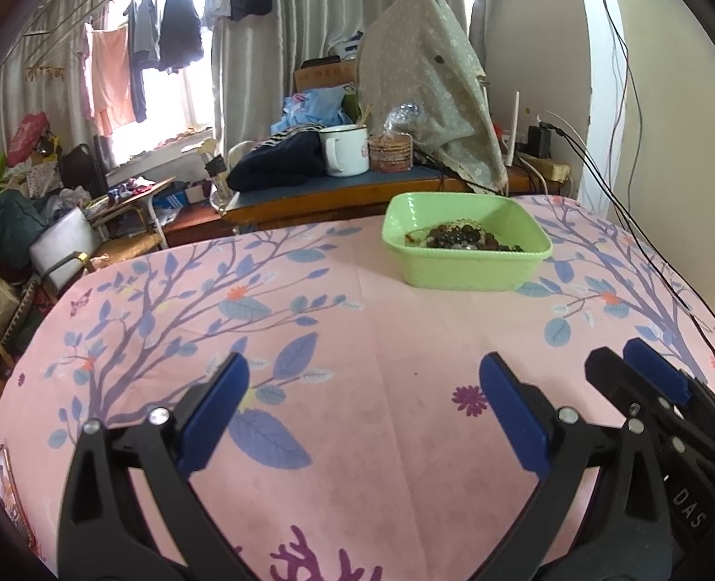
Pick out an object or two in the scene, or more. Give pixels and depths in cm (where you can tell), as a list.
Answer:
- beaded jewelry [464, 239]
- green tray [469, 266]: 24.0 cm

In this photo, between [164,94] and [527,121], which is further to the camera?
[164,94]

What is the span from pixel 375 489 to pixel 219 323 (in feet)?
0.694

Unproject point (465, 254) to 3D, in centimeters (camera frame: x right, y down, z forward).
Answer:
(9.2, -3.0, 22.7)

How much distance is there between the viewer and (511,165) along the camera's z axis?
18.96 inches

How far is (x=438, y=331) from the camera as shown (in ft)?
0.758

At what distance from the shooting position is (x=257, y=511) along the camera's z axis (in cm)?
12.5

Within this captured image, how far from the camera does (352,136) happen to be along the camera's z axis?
42.1cm

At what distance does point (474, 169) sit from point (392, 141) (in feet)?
0.493

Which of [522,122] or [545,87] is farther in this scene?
[522,122]

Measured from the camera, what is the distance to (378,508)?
12.7 centimetres

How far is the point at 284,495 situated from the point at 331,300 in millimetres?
184

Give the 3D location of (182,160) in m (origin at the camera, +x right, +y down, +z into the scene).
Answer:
(-1.184, -0.860, 1.474)

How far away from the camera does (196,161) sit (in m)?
1.529

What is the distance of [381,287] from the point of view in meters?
0.286

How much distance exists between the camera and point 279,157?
0.424 metres

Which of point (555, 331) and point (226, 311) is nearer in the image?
point (555, 331)

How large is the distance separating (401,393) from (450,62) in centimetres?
47.5
